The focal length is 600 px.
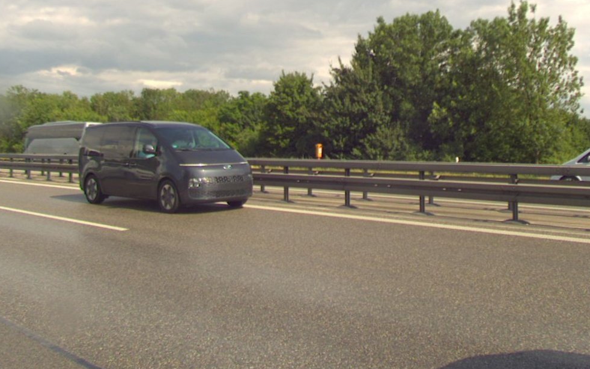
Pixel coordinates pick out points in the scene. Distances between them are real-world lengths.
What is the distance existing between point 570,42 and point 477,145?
849 cm

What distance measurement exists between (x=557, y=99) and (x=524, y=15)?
5.68 meters

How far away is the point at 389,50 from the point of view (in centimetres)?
4822

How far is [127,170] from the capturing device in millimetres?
13712

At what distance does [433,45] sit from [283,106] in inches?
525

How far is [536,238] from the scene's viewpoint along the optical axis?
8718 mm

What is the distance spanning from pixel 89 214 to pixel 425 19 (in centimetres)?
3609

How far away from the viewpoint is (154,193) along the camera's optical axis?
12917 mm

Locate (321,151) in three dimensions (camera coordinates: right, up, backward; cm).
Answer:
(189, 223, -4131)

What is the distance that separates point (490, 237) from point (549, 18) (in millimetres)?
31032

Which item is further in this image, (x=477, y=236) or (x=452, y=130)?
(x=452, y=130)

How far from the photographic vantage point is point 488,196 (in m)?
10.7

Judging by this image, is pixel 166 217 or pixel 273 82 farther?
pixel 273 82

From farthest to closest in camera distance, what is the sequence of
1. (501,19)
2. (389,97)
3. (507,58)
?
(389,97) > (507,58) > (501,19)

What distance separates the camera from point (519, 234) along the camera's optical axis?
9.25 m

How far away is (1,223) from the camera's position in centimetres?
1184

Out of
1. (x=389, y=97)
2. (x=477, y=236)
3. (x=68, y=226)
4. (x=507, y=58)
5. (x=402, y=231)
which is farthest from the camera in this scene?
(x=389, y=97)

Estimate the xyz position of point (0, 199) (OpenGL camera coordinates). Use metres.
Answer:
(-8.14, -0.37, -17.14)

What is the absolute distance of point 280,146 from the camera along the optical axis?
164ft

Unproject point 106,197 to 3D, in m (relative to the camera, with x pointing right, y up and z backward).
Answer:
(-4.45, -0.27, -14.51)

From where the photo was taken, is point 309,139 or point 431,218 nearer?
point 431,218

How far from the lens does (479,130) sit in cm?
4087

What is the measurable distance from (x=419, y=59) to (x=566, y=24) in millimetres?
13884
